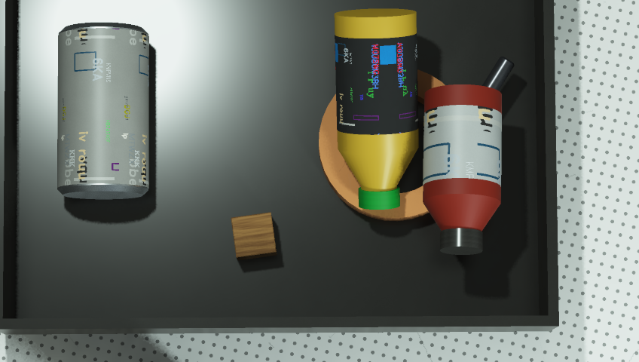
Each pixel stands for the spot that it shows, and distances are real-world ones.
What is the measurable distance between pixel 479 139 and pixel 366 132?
0.080m

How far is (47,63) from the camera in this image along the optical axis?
1.842 metres

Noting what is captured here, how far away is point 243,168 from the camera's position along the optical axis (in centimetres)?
183.3

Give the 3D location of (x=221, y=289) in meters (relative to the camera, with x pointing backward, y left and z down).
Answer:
(-1.823, 0.072, 0.080)

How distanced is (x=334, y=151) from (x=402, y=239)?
0.276ft

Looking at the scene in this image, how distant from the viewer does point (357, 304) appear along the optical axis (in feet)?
5.979

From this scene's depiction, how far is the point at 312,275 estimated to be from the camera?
5.986 ft

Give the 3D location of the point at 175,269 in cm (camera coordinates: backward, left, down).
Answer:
(-182.5, 10.6, 6.5)

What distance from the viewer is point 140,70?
1.791 meters

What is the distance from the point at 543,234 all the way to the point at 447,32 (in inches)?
6.88

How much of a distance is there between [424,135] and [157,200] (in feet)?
0.692

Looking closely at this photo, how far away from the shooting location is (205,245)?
1.827 m

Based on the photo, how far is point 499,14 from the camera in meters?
1.846

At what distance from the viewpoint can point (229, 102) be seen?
183.9cm
